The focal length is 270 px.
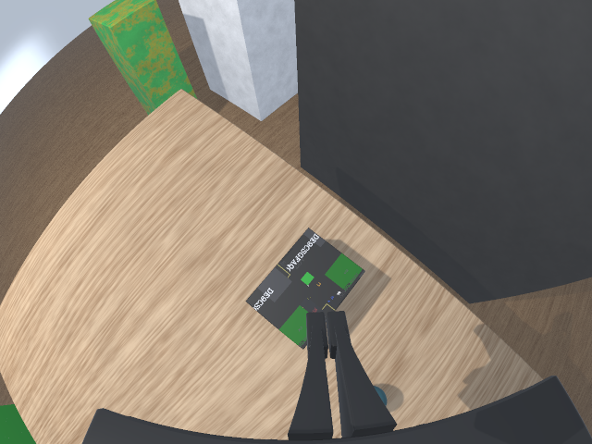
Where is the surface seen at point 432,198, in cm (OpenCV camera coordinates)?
(39.7, -6.9, 70.9)

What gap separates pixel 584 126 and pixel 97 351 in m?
0.834

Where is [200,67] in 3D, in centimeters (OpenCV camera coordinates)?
(-64.8, -104.2, 152.7)

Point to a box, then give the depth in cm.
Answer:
[304,286], 26.8 cm

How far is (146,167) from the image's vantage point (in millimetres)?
378

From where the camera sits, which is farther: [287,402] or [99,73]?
[99,73]

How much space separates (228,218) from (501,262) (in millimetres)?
782

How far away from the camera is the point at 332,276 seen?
27.0 cm

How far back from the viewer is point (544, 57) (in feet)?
0.733

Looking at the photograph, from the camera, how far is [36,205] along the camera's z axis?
1.226m

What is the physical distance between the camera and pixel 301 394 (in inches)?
2.61

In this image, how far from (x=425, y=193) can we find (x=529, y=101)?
436mm

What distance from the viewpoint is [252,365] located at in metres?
0.279

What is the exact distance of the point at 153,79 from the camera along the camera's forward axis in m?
0.869

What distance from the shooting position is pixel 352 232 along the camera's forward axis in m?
0.331

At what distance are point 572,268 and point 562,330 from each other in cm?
100.9

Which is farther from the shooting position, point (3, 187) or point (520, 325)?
point (3, 187)

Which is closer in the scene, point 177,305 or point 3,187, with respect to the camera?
point 177,305
